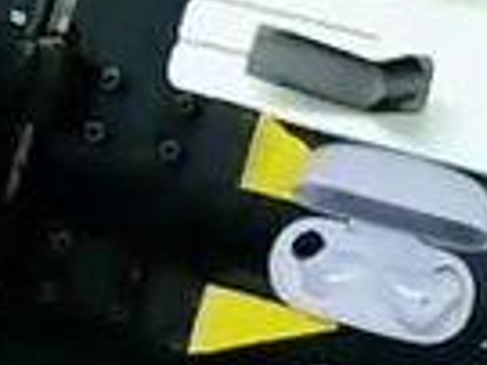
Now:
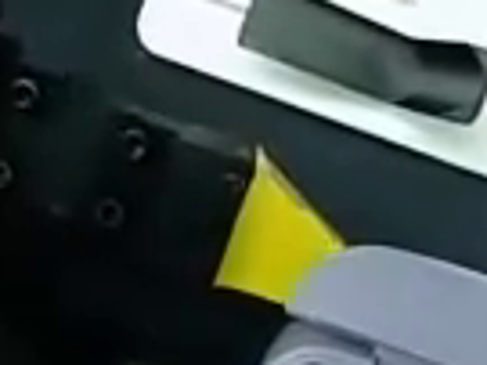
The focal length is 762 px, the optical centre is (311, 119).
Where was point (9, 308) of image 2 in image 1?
[105, 226]
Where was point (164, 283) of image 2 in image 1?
[208, 195]
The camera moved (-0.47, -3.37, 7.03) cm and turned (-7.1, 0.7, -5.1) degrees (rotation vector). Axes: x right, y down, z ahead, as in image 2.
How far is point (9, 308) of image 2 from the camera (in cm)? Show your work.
Same point in image 1: (105, 226)
Lens distortion: too large to triangulate
Depth ≈ 12.1 cm
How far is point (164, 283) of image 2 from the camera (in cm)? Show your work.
Same point in image 1: (208, 195)
Lens distortion: too large to triangulate
Depth ≈ 12.0 cm
